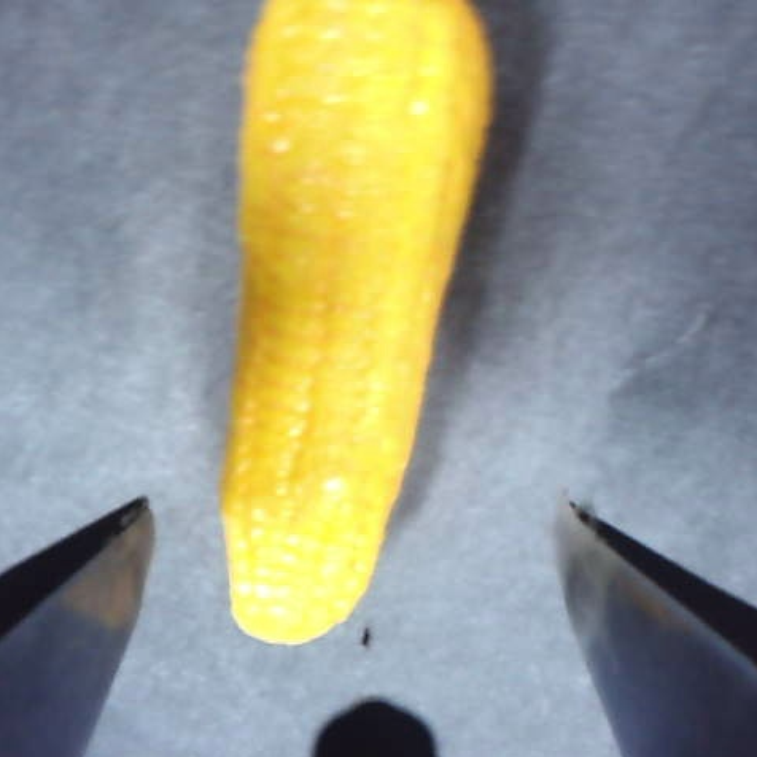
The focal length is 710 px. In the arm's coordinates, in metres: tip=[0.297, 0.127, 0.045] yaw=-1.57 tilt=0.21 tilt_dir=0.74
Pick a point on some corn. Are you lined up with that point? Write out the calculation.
Corn: at (345, 304)
Spot straight below the gripper: (383, 467)
Offset right in the picture ~ -0.003 m
Offset up in the picture ~ 0.041 m
Picture right, in the arm's axes = (cos(yaw), sin(yaw)) = (cos(-1.57), sin(-1.57)) = (0.001, -1.000)
Picture up, in the arm's axes = (-sin(yaw), cos(yaw)) = (1.000, 0.001)
Move = offset right * picture right + offset up * picture up = -0.003 * (0.001, -1.000) + 0.041 * (1.000, 0.001) = (0.041, 0.003) m
New position = tip + move = (0.297, 0.127) + (0.041, 0.003) = (0.338, 0.130) m
Distance to move = sqrt(0.041**2 + 0.003**2) = 0.041 m
Lined up (within 0.02 m)? 0.041 >= 0.02, so no
